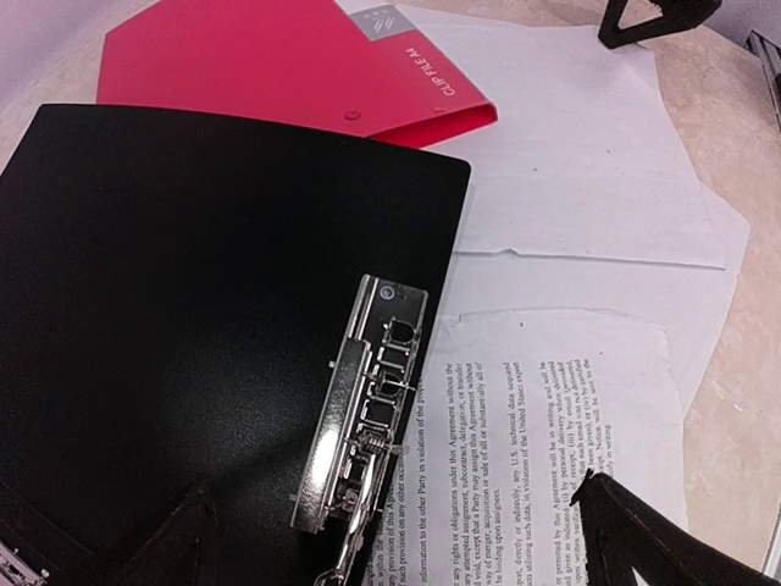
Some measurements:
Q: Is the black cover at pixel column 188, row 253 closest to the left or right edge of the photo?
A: left
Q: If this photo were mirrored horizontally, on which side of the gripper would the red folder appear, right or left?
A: right
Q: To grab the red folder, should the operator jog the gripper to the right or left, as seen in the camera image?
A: left
